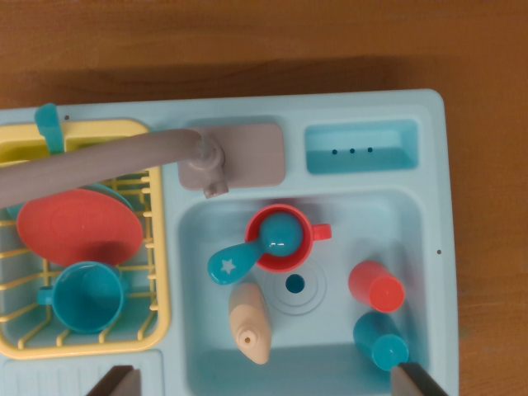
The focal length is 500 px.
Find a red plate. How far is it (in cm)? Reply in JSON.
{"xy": [70, 227], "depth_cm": 43.3}
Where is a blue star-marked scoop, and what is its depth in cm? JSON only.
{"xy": [279, 239], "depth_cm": 44.5}
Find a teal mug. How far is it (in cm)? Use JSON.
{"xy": [87, 297], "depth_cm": 45.6}
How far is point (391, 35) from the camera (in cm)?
51.5
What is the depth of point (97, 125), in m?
0.402
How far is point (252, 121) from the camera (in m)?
0.406
